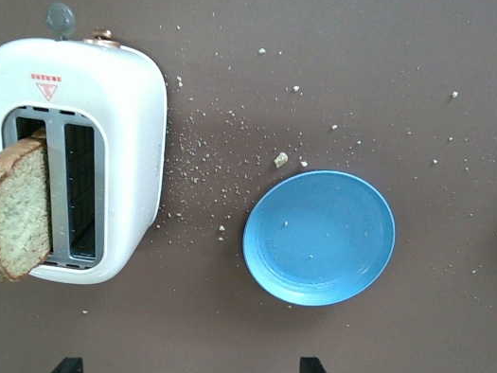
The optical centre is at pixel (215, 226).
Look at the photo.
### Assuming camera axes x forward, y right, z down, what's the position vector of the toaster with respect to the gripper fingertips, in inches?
(5.7, -2.7, -5.4)

